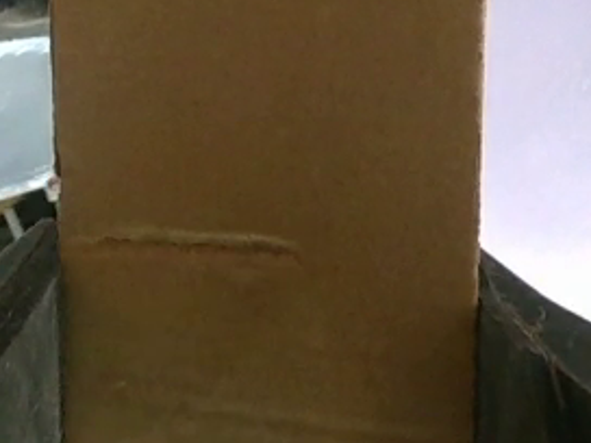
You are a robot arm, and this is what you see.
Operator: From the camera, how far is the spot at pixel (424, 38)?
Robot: approximately 10.5 centimeters
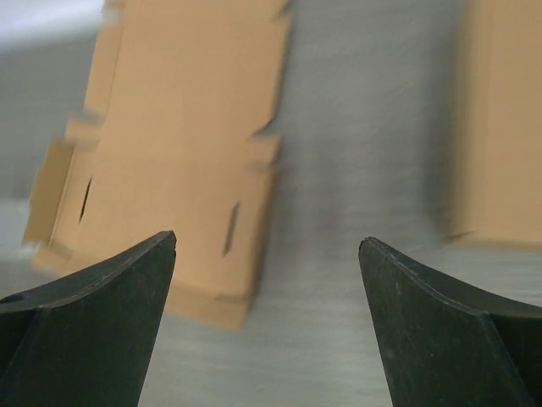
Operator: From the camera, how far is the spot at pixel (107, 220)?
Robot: approximately 37.9 centimeters
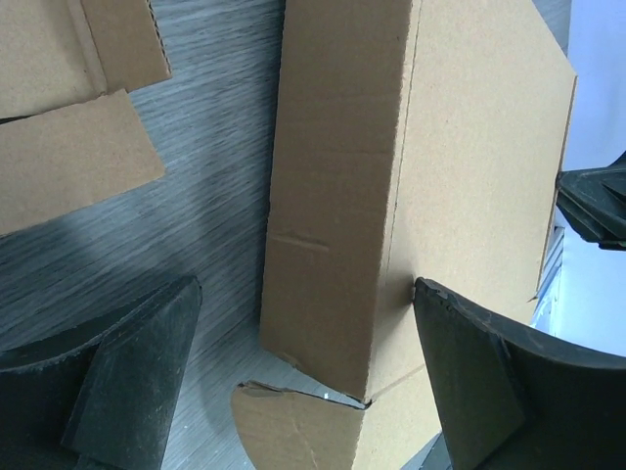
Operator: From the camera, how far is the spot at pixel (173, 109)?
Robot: approximately 13.6 centimeters
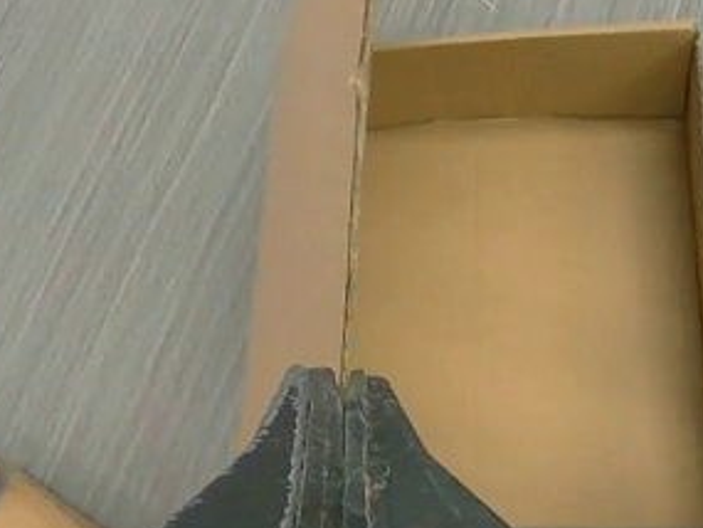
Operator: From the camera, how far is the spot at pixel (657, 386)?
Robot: approximately 39.6 centimeters
